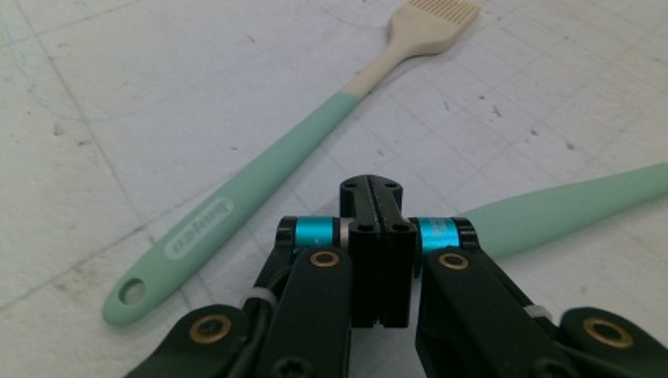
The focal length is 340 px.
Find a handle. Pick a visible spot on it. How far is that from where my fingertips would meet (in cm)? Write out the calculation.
Where the fingertips would meet: at (363, 210), depth ≈ 11.4 cm
Handle: at (192, 240), depth ≈ 10.3 cm
Ahead = object depth - fingertip depth = 10.3 - 11.4 = -1.1 cm
Right of the fingertips ≈ -5.2 cm
Down from the fingertips ≈ 0.8 cm
Total distance = √(ahead² + right² + down²) = √((-1.1)² + (-5.2)² + 0.8²) = 5.4 cm
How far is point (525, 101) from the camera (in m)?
0.145
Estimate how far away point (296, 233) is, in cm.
7.3
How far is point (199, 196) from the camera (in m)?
0.119
